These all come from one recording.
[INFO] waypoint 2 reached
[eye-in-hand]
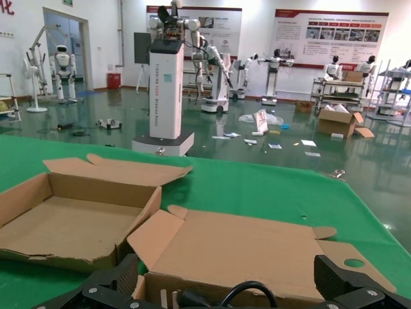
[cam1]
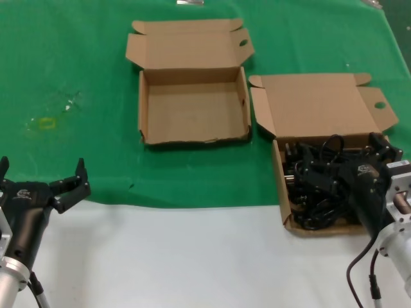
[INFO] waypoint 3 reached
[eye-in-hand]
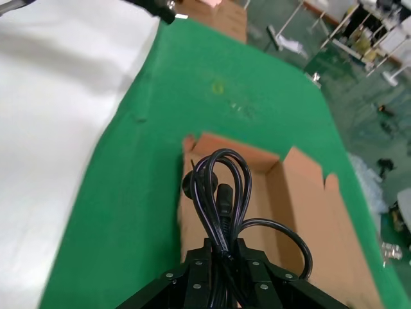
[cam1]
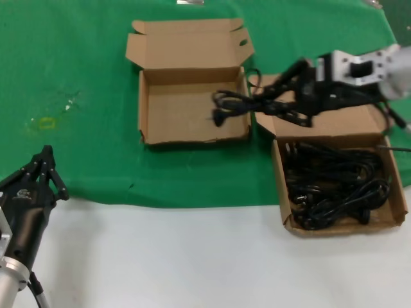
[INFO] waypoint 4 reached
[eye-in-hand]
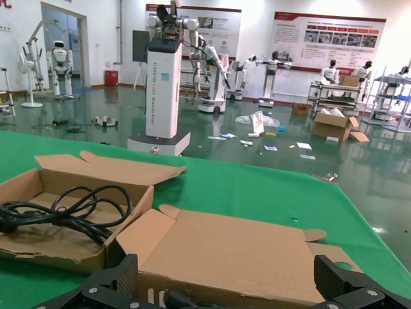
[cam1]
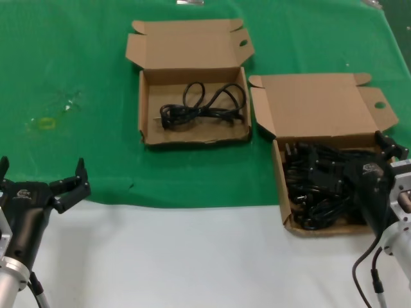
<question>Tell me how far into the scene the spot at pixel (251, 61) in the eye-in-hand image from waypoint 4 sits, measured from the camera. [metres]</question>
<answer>6.5</answer>
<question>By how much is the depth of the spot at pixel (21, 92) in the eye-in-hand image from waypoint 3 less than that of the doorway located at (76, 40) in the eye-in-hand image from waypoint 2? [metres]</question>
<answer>5.6</answer>
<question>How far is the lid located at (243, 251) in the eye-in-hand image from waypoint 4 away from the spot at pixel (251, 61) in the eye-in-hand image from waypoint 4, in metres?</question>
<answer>6.7</answer>
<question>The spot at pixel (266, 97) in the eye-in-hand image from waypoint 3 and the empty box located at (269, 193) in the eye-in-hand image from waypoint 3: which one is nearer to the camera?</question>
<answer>empty box located at (269, 193) in the eye-in-hand image from waypoint 3</answer>
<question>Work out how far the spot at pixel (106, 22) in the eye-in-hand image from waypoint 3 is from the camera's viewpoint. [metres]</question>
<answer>0.6</answer>
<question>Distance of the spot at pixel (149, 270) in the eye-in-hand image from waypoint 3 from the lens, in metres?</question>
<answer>0.3</answer>
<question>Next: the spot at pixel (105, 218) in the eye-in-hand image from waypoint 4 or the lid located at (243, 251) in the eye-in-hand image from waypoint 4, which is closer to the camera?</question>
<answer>lid located at (243, 251) in the eye-in-hand image from waypoint 4</answer>
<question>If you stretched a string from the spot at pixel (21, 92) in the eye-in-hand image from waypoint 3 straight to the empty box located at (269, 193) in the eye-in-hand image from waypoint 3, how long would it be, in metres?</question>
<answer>0.5</answer>
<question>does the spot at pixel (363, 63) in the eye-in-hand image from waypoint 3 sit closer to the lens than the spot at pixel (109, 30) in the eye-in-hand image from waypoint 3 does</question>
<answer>nope</answer>
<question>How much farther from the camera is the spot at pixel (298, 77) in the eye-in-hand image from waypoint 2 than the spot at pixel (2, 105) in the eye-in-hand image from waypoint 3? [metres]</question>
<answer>6.1</answer>
